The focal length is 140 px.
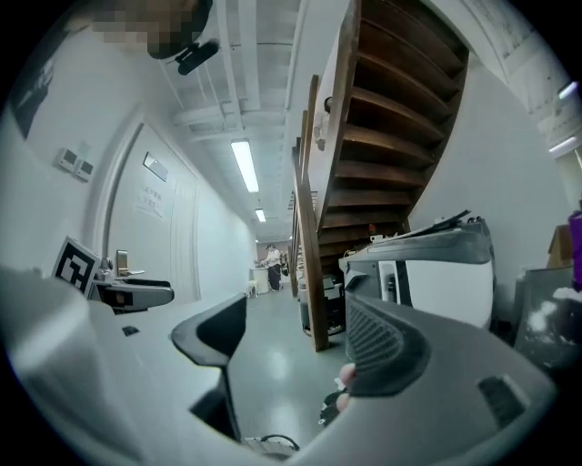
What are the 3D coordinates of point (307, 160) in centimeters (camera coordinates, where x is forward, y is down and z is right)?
(126.6, -69.2, 12.7)

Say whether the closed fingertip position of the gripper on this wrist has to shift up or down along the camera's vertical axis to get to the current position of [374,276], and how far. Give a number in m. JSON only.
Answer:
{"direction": "down", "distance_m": 0.128}

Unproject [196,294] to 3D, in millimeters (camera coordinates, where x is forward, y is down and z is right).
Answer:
(1231, 688, -1061)

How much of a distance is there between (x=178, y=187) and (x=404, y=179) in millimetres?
2205

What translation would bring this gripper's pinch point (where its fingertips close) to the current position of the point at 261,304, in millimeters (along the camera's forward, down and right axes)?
(2865, 1677, -779)

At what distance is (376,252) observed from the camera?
0.517m

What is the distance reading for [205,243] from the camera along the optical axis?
1663 millimetres

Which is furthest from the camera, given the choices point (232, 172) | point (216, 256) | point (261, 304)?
point (261, 304)

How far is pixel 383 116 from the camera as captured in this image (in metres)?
0.713

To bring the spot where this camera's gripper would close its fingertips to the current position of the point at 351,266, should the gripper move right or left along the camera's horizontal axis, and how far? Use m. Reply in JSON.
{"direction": "right", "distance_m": 0.280}

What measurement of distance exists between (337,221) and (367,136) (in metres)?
0.833

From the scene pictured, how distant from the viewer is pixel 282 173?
2.401 meters

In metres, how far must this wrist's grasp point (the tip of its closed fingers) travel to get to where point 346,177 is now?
1.077

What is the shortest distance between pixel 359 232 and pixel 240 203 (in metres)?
3.193

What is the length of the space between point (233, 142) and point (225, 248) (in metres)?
1.825

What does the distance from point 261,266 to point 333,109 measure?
4.142 m

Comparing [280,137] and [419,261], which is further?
[280,137]

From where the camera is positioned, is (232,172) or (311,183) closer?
(311,183)

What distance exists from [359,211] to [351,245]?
51.2 centimetres

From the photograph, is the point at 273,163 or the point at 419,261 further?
the point at 273,163

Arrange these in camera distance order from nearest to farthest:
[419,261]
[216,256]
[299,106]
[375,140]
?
[419,261], [375,140], [299,106], [216,256]

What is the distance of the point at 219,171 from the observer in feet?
7.198

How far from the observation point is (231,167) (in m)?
2.167

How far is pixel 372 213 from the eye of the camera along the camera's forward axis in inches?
58.32

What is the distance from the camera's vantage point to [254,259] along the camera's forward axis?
4375 millimetres

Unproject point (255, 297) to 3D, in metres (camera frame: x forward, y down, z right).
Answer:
(3.581, 1.864, -1.120)

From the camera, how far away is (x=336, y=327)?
148.0 cm
